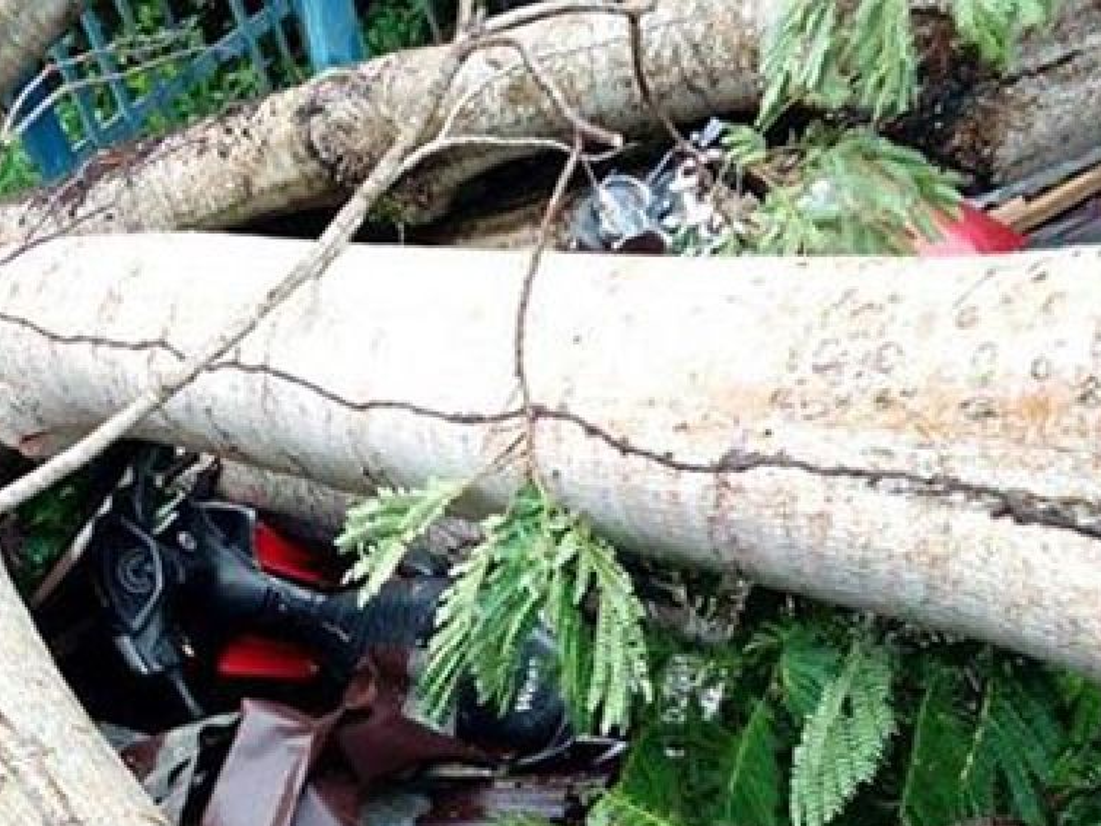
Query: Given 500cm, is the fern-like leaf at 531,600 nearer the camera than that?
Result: yes
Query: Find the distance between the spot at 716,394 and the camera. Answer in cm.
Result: 316.6cm
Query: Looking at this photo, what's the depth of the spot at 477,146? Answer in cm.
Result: 490.8cm
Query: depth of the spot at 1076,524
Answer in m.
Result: 2.810m
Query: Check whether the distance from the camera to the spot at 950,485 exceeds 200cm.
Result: yes
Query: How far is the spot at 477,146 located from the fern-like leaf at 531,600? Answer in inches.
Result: 73.6in
